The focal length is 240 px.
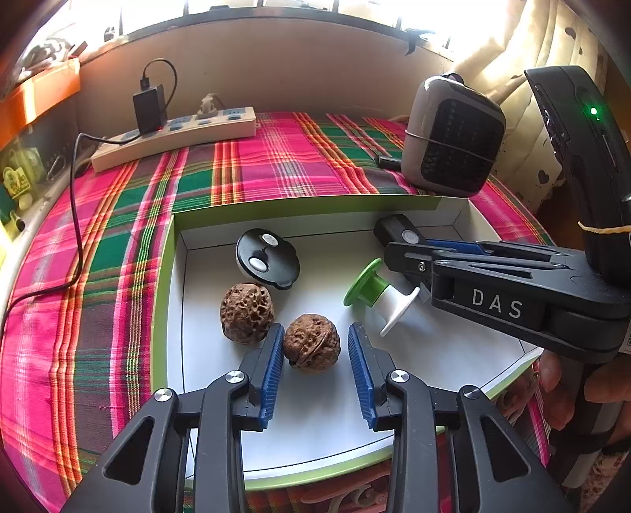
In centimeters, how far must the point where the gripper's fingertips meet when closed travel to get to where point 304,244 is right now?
6.5

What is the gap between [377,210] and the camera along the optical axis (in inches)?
6.78

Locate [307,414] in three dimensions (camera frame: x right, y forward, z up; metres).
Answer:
(-0.004, 0.105, -0.072)

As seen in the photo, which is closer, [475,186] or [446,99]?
[446,99]

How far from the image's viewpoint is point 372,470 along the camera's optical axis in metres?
0.09

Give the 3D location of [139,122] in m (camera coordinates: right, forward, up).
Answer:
(-0.239, 0.219, 0.197)

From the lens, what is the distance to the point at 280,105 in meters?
0.39

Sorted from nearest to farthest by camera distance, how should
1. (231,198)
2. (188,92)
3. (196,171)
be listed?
(231,198) → (196,171) → (188,92)

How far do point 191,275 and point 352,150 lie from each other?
250 millimetres

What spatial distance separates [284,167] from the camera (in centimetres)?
23.6

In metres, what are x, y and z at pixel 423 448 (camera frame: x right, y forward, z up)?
(0.028, 0.045, -0.046)

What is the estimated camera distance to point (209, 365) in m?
0.11

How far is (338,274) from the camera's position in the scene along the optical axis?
0.16 m

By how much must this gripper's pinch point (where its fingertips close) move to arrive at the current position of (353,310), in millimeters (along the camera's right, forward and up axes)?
(23, 13, 10)

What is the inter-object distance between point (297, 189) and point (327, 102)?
1.054 ft

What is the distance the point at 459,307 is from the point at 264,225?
0.409ft

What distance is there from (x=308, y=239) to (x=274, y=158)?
5.12 inches

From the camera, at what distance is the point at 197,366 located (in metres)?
0.11

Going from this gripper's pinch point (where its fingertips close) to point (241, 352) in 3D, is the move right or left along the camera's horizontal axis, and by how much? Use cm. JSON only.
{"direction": "left", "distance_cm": 3.9}

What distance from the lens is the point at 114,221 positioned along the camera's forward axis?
167mm

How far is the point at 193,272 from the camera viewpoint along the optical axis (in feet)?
0.47

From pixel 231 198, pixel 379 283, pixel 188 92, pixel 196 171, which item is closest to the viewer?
pixel 379 283

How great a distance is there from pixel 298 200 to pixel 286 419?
12.5cm

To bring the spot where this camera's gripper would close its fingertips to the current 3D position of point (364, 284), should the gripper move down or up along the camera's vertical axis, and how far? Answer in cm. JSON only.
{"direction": "up", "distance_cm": 2.6}

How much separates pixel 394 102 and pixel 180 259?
0.52 metres

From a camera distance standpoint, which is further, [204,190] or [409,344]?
[204,190]
